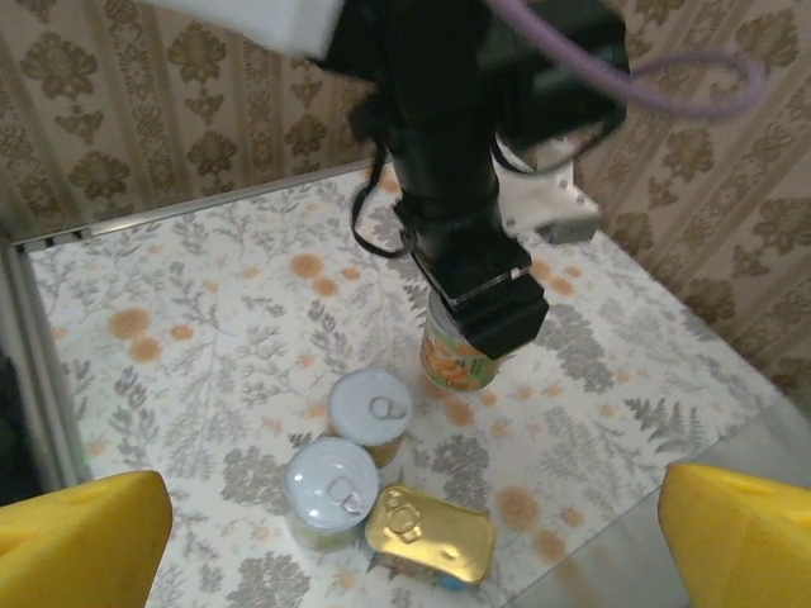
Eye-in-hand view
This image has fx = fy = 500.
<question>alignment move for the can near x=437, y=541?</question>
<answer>Right 2.3 centimeters / down 26.0 centimeters</answer>
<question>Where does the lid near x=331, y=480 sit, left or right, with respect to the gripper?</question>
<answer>Left</answer>
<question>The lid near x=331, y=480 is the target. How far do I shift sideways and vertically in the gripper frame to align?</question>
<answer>Left 6.1 centimeters / down 21.9 centimeters</answer>
